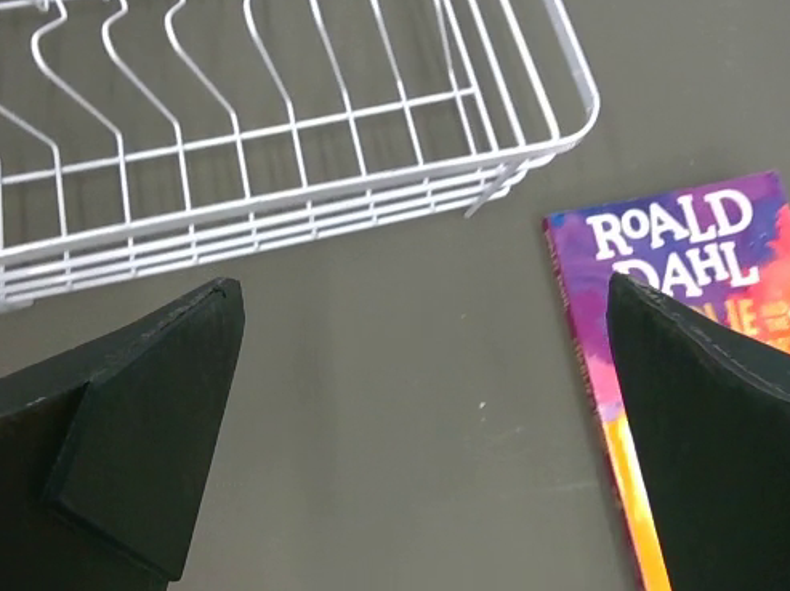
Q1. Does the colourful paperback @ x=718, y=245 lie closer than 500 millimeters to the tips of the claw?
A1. yes

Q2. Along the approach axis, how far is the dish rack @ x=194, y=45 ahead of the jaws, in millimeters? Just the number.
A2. 230

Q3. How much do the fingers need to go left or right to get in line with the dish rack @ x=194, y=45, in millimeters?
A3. left: 136

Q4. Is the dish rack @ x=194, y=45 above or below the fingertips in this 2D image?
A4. above

